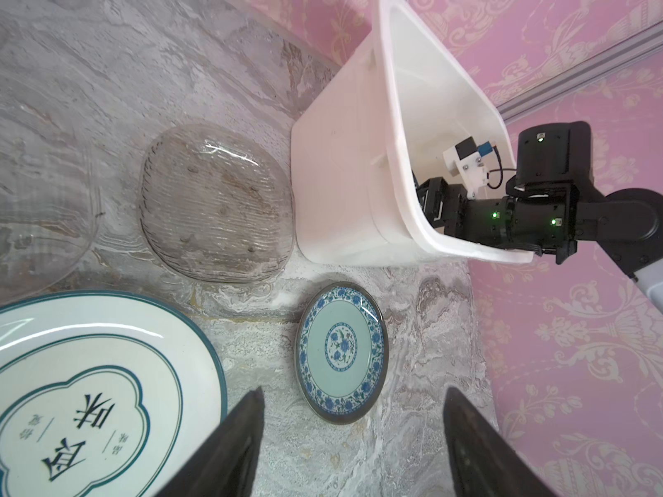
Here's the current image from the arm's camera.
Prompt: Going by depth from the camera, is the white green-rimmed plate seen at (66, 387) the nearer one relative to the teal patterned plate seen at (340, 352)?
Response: Yes.

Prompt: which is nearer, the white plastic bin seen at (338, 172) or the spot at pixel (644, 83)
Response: white plastic bin seen at (338, 172)

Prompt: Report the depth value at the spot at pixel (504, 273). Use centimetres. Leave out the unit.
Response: 64.2

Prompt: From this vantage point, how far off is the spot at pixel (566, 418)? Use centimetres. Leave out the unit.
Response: 54.3

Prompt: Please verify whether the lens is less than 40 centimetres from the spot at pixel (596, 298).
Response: No.

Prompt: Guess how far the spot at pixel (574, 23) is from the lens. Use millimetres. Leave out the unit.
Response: 439

